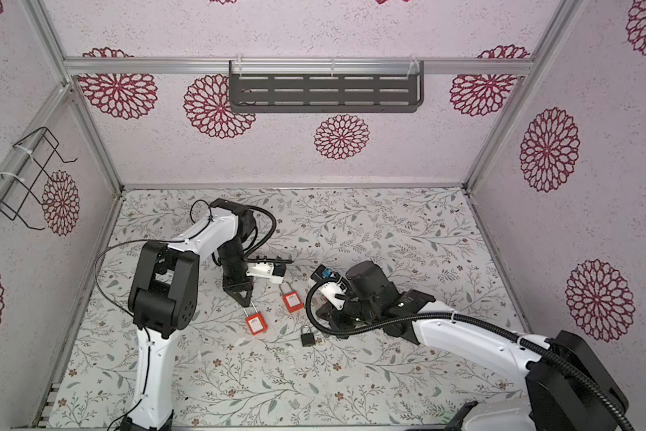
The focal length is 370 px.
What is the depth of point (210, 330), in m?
0.928
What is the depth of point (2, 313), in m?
0.767
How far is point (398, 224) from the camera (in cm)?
113.8
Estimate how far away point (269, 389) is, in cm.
83.9
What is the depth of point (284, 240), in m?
1.105
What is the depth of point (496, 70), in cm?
95.9
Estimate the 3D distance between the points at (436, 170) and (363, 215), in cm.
31.8
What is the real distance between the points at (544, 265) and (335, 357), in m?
0.592
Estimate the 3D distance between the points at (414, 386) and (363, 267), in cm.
36.3
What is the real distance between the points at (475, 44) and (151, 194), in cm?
101.1
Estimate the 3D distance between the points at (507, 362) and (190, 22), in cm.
90.6
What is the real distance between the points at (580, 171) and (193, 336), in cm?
97.8
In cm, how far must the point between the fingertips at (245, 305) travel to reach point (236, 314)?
5.1
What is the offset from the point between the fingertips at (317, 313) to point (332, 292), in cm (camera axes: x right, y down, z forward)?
1.9, -6.5, -9.3
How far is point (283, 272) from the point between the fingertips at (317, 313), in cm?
12.2
